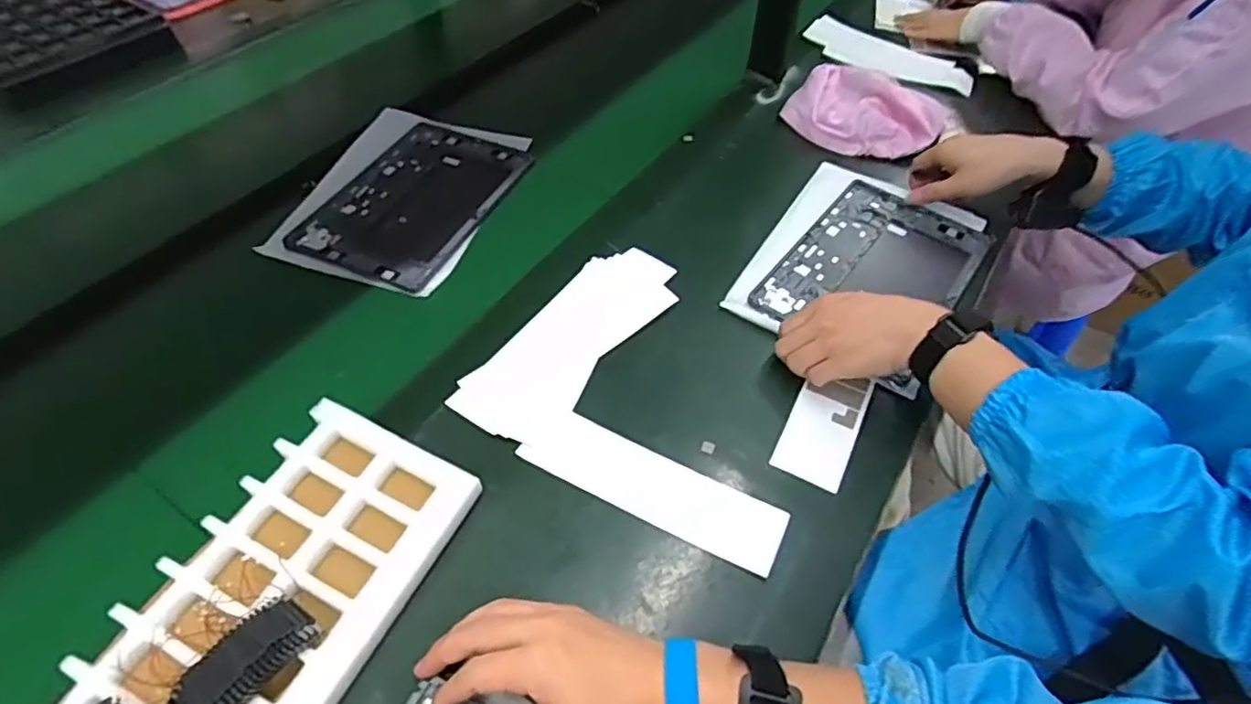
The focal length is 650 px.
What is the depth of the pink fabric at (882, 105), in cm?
85.5
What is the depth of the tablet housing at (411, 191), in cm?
73.8
